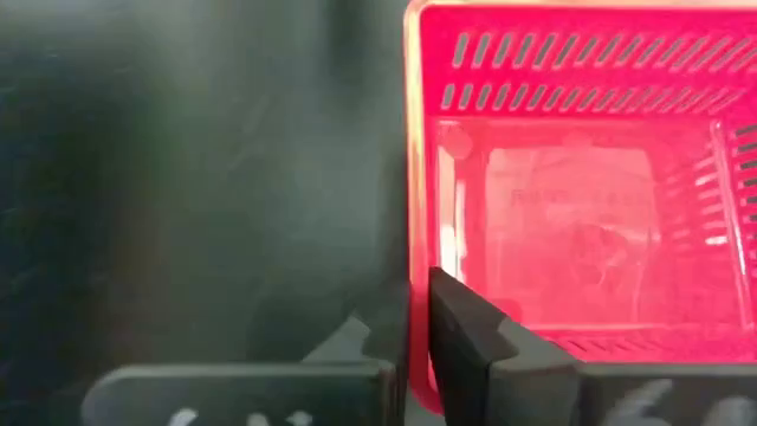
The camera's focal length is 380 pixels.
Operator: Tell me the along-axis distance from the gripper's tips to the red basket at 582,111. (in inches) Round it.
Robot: 3 inches.
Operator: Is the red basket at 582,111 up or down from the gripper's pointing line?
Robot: Up.
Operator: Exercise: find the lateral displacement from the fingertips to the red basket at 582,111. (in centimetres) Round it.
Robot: Right by 8 centimetres.
